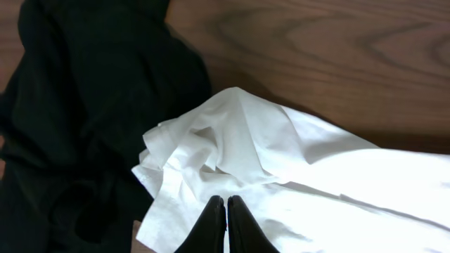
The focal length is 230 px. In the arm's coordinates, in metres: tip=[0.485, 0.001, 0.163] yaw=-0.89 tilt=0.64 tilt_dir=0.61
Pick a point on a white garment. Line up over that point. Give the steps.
White garment: pixel (244, 146)
Spot straight below the gripper: (218, 186)
Gap right in the picture ≈ 0.021 m
Gap up in the picture ≈ 0.036 m
Picture right, in the arm's axes = (cos(yaw), sin(yaw)) = (cos(-0.89), sin(-0.89)) = (0.629, -0.777)
Picture up, in the arm's axes = (-sin(yaw), cos(yaw)) = (0.777, 0.629)
Move = gap right * picture right + gap up * picture up = 0.021 * (0.629, -0.777) + 0.036 * (0.777, 0.629) = (0.041, 0.006) m
Target = tip + move = (0.485, 0.001) + (0.041, 0.006) = (0.526, 0.007) m
Distance to move = sqrt(0.041^2 + 0.006^2) = 0.041 m
Lined up already (within 0.02 m)? 0.041 >= 0.02, so no
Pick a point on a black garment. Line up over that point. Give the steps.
Black garment: pixel (110, 77)
Spot straight below the gripper: (218, 186)
Gap right in the picture ≈ -0.124 m
Gap up in the picture ≈ 0.115 m
Picture right, in the arm's axes = (cos(yaw), sin(yaw)) = (cos(-0.89), sin(-0.89)) = (0.629, -0.777)
Picture up, in the arm's axes = (-sin(yaw), cos(yaw)) = (0.777, 0.629)
Move = gap right * picture right + gap up * picture up = -0.124 * (0.629, -0.777) + 0.115 * (0.777, 0.629) = (0.011, 0.169) m
Target = tip + move = (0.485, 0.001) + (0.011, 0.169) = (0.496, 0.170) m
Distance to move = sqrt(0.011^2 + 0.169^2) = 0.169 m
Lined up already (within 0.02 m)? 0.169 >= 0.02, so no
